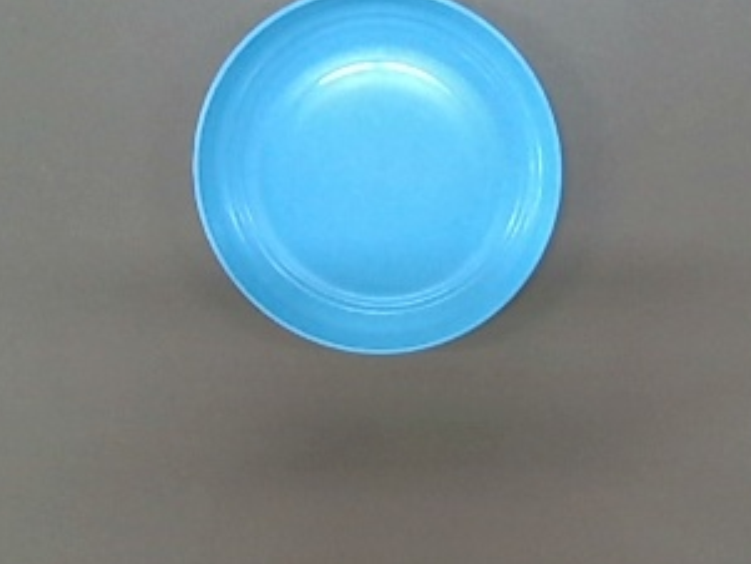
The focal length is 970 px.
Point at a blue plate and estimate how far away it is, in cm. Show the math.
Position in the image: (377, 168)
Edge pixels: (195, 169), (560, 169)
Apparent span = 560 - 195 = 365 px
Real span ≈ 19.6 cm
Depth = focal length × real span / apparent span = 970 × 19.6 / 365 = 52.1 cm
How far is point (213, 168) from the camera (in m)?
0.523
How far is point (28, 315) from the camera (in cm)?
56.9
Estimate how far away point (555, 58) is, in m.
0.526
